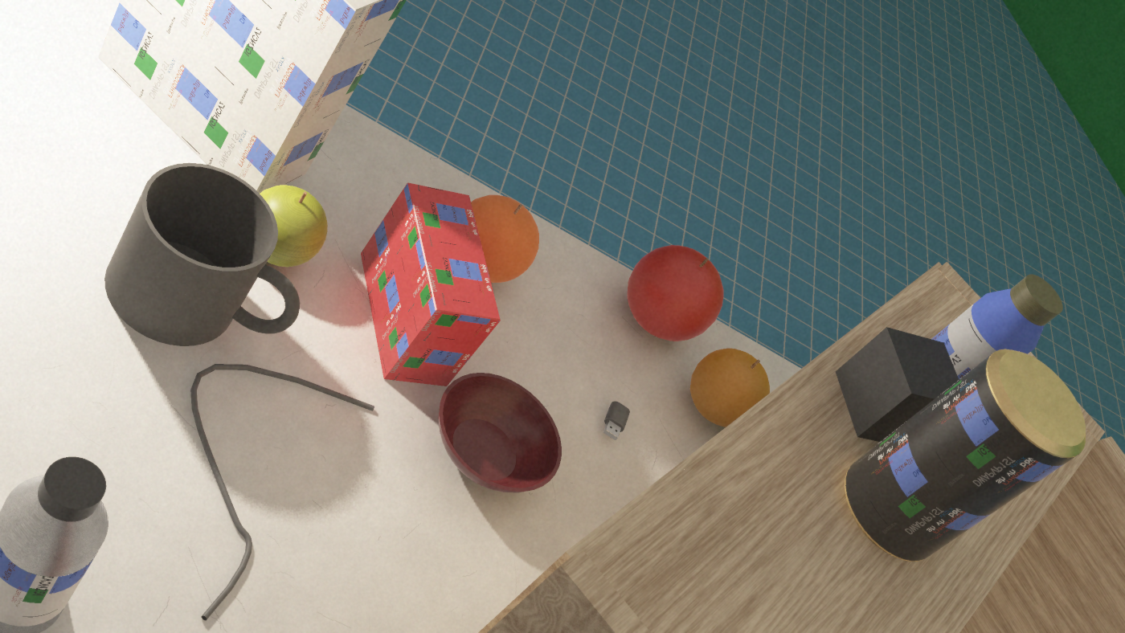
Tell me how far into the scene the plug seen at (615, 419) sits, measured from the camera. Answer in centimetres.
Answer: 105.8 cm
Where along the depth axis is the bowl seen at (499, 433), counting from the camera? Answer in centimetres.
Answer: 99.1 cm
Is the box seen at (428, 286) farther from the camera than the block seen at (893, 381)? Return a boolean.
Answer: True
